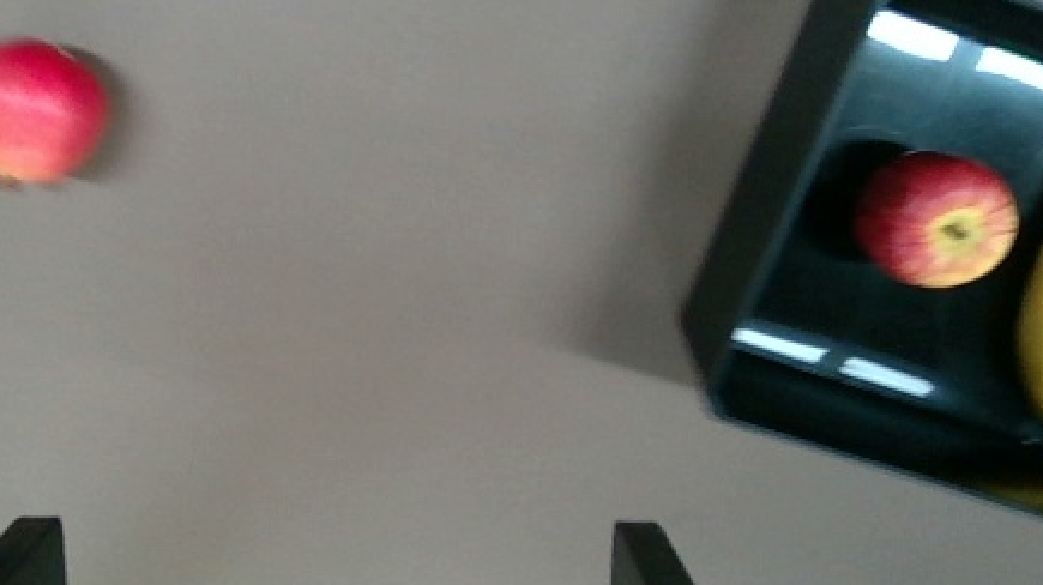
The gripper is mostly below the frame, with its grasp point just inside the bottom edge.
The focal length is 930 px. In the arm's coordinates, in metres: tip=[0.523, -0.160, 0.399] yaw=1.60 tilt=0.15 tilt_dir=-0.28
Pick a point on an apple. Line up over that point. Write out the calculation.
Apple: at (933, 221)
Where the gripper would land: (409, 165)
Gap right in the picture ≈ 0.277 m
Gap up in the picture ≈ -0.021 m
Picture right, in the arm's axes = (cos(yaw), sin(yaw)) = (cos(1.60), sin(1.60)) = (-0.029, 1.000)
Picture up, in the arm's axes = (-sin(yaw), cos(yaw)) = (-1.000, -0.029)
Move = gap right × picture right + gap up × picture up = 0.277 × (-0.029, 1.000) + (-0.021) × (-1.000, -0.029) = (0.013, 0.278) m
Goal = tip + move = (0.523, -0.160) + (0.013, 0.278) = (0.536, 0.118) m
Distance to move = √(0.013² + 0.278²) = 0.278 m
Lined up before the move (within 0.02 m)? 0.278 ≥ 0.02, so no
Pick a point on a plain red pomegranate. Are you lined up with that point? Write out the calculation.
Plain red pomegranate: at (29, 101)
Where the gripper would land: (409, 165)
Gap right in the picture ≈ -0.201 m
Gap up in the picture ≈ 0.049 m
Picture right, in the arm's axes = (cos(yaw), sin(yaw)) = (cos(1.60), sin(1.60)) = (-0.029, 1.000)
Picture up, in the arm's axes = (-sin(yaw), cos(yaw)) = (-1.000, -0.029)
Move = gap right × picture right + gap up × picture up = -0.201 × (-0.029, 1.000) + 0.049 × (-1.000, -0.029) = (-0.043, -0.202) m
Goal = tip + move = (0.523, -0.160) + (-0.043, -0.202) = (0.480, -0.362) m
Distance to move = √((-0.043)² + (-0.202)²) = 0.207 m
Lined up (within 0.02 m)? 0.207 ≥ 0.02, so no
